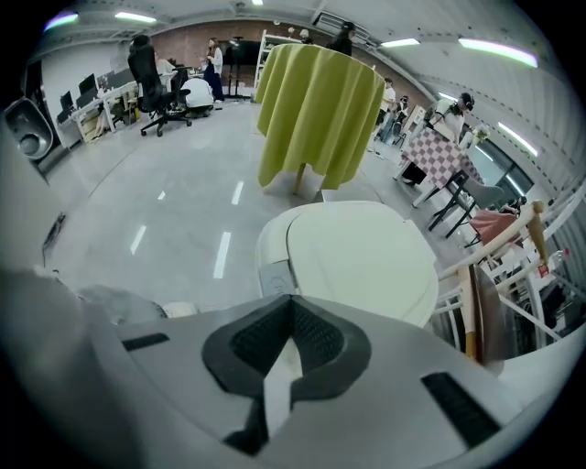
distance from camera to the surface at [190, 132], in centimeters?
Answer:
About 113.8 cm
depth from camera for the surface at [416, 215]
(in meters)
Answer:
About 1.105 m
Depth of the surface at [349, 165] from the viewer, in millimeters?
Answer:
About 669 mm
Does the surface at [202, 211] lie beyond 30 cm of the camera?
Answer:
Yes
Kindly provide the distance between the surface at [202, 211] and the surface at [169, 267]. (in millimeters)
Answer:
About 316 mm
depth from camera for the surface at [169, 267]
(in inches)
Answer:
About 17.5 in
